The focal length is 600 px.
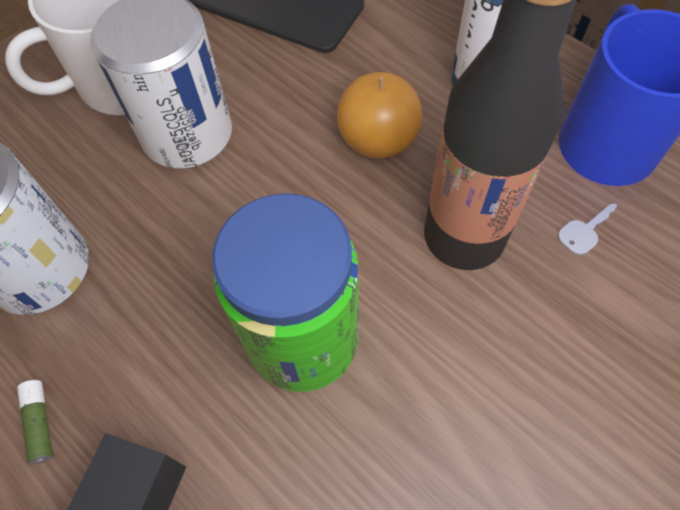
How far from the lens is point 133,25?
393 millimetres

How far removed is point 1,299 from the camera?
0.39 metres

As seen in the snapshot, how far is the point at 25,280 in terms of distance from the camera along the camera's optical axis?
1.249 ft

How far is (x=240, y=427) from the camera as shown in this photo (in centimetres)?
38.1

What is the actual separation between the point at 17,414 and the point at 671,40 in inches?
19.83

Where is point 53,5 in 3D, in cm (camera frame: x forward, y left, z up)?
(47.2, 22.4, 19.5)

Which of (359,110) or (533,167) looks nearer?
(533,167)

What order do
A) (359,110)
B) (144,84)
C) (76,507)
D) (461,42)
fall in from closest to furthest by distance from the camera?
(76,507) < (144,84) < (359,110) < (461,42)

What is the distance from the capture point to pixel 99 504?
320 mm

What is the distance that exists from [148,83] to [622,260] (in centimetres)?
34.5

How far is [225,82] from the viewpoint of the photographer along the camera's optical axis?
51.5cm

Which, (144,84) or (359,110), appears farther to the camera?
(359,110)

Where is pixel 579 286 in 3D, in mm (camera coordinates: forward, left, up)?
(419, -166, -22)

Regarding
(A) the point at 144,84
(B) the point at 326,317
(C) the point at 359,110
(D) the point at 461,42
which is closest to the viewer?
(B) the point at 326,317

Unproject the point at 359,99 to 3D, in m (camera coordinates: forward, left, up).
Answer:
(0.430, -0.014, 0.110)

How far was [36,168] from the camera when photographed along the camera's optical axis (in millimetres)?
479

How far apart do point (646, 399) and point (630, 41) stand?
24.5cm

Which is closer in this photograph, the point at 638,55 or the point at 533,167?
the point at 533,167

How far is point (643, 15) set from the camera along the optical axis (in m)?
0.41

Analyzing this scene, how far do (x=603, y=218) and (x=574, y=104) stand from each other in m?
0.09

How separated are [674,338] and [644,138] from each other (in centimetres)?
13.5

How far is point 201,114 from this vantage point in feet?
1.41

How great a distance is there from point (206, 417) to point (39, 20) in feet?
1.00
